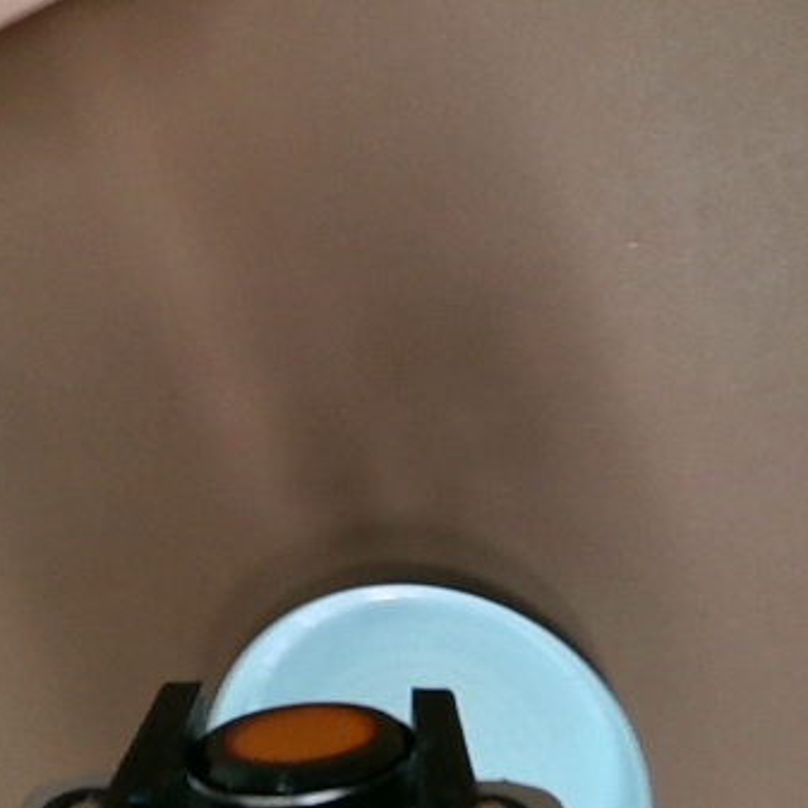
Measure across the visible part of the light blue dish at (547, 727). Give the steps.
Real size ≈ 15.9 cm
Edge pixels: (263, 633), (641, 757)
Size in pixels = √((641 − 263)² + (757 − 633)²) = 398 px
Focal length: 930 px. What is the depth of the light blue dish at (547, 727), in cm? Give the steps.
Distance from the camera = focal length × real size / size in pixels = 930 × 15.9 / 398 = 37.2 cm
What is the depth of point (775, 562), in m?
0.354
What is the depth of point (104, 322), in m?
0.398
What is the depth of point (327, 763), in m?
0.137
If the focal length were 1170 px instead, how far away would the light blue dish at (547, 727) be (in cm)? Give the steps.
Distance from the camera = focal length × real size / size in pixels = 1170 × 15.9 / 398 = 46.7 cm
